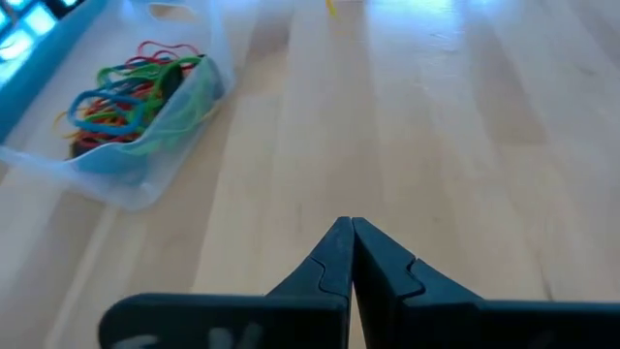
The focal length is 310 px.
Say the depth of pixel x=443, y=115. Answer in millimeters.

286 millimeters

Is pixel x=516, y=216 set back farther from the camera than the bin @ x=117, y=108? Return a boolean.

False

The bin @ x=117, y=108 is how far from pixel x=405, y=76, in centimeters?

27.2 centimeters

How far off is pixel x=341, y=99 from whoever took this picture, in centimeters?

30.8 centimeters

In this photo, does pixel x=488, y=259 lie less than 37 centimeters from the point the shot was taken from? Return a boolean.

True

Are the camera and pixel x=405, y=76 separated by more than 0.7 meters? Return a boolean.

False

